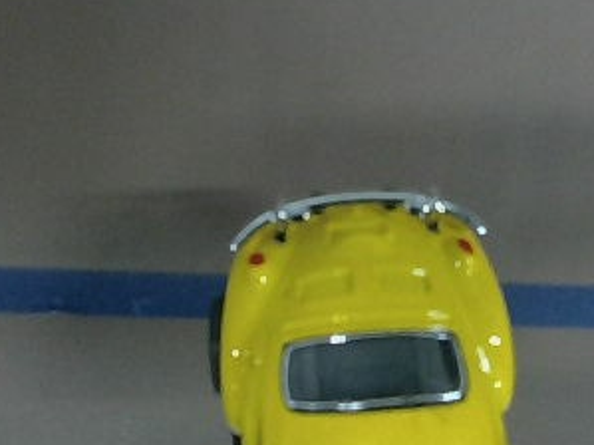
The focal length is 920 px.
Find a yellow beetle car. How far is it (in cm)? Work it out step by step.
Location: (366, 356)
Opposite edges: (236, 437), (503, 430)
Apparent size = √((503 - 236)² + (437 - 430)²) = 267 px
Real size ≈ 4.0 cm
Depth = focal length · real size / apparent size = 920 · 4.0 / 267 = 13.8 cm
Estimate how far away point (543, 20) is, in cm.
18.1
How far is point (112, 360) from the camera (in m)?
0.198
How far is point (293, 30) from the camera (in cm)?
17.9
